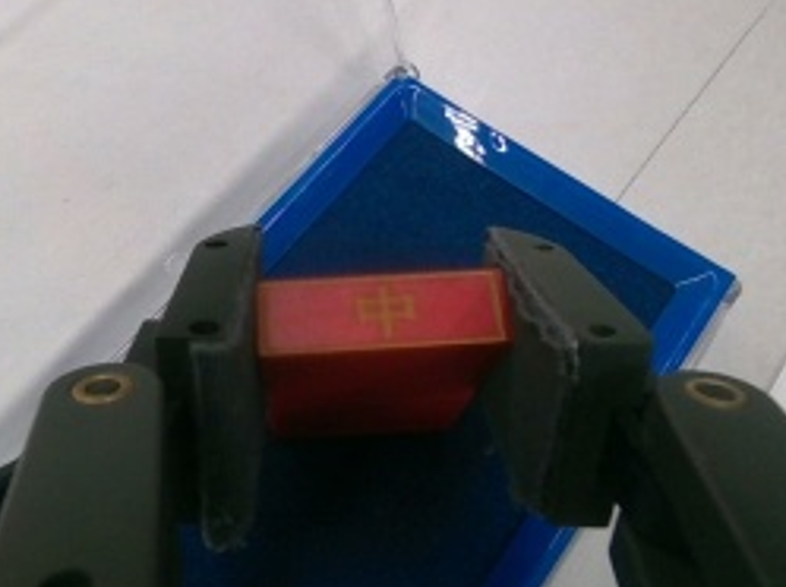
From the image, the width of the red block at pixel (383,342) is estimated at 0.03 meters.
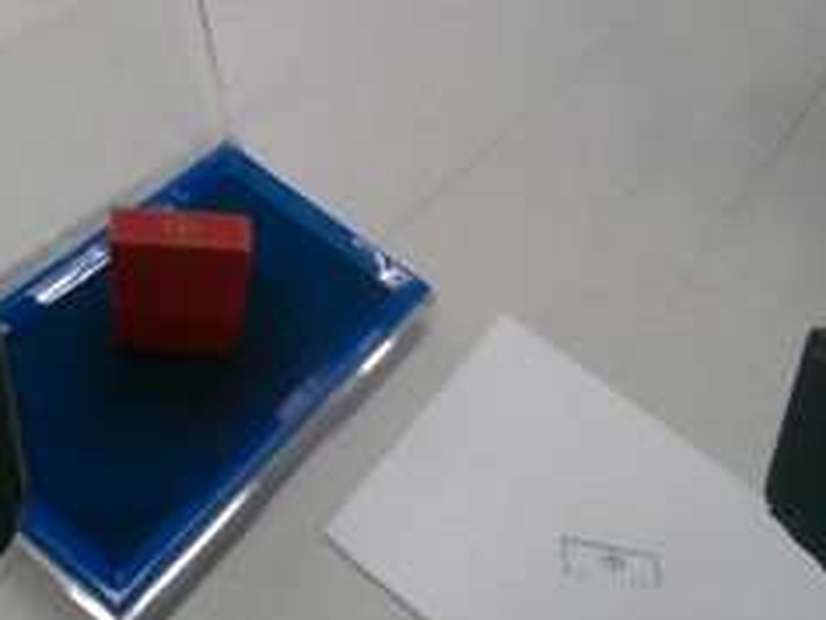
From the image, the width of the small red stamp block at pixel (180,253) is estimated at 0.03 meters.
